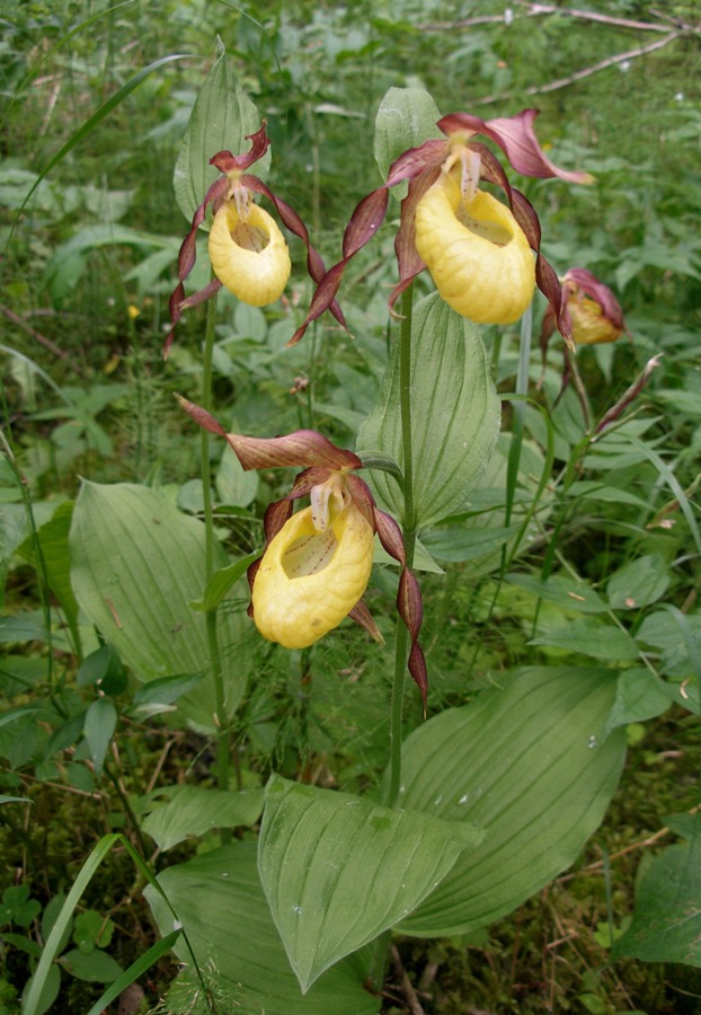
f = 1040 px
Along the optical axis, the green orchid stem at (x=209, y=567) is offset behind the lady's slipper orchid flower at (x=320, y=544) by 6.1cm.
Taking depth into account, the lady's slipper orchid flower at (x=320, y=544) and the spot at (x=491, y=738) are 8.8cm apart.
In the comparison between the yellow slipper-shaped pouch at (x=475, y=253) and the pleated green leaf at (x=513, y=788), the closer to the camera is the yellow slipper-shaped pouch.
